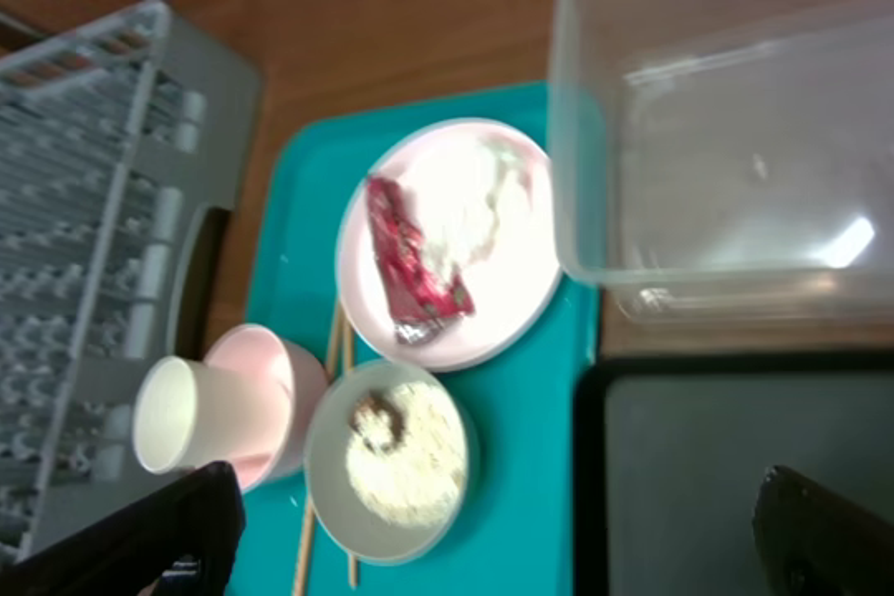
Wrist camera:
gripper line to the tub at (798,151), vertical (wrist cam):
0.7 inches up
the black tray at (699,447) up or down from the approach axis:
down
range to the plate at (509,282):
14.7 inches
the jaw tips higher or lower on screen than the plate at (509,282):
lower
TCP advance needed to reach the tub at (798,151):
10.0 inches
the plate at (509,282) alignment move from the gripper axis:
0.3 inches right and 3.0 inches down
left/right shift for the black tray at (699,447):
4.5 inches right
